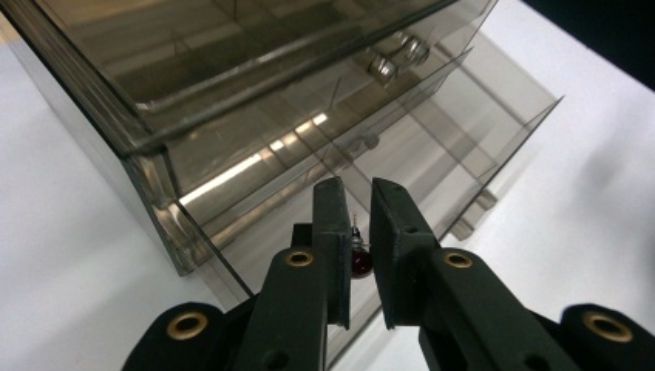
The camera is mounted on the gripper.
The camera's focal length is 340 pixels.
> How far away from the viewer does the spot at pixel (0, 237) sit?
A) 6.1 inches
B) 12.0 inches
A
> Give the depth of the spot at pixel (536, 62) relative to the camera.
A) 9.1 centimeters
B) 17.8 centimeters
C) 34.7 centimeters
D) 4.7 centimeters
C
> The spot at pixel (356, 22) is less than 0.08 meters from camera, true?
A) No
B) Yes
A
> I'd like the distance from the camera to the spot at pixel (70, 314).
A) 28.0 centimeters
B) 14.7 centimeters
B
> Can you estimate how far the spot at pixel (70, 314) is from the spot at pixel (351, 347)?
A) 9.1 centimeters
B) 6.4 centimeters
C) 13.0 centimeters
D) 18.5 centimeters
C
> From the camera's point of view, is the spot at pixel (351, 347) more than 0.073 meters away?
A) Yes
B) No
A
